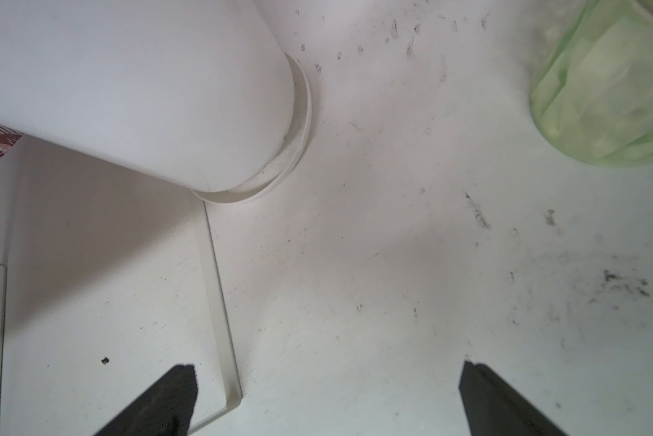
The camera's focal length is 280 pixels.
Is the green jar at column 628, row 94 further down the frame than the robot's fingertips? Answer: no
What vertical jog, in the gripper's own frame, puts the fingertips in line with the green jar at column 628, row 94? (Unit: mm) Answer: up by 79 millimetres
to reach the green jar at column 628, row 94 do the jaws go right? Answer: yes
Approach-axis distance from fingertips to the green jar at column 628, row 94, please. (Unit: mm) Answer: approximately 52 millimetres
